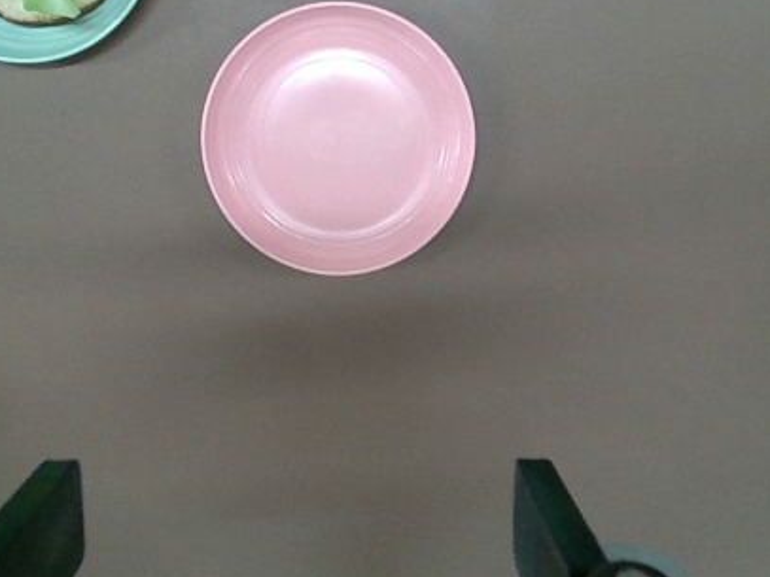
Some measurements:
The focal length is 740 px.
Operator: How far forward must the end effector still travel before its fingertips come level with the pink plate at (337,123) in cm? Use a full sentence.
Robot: Projected onto the approach axis, the distance from the fingertips to the pink plate comes to 39.2cm.
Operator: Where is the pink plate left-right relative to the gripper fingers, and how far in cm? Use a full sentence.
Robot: The left/right gap between the gripper fingers and the pink plate measures 0.3cm right.
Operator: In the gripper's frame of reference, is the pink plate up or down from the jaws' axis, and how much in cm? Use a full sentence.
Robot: Relative to where the jaws point in the wrist view, the pink plate is 8.4cm up.
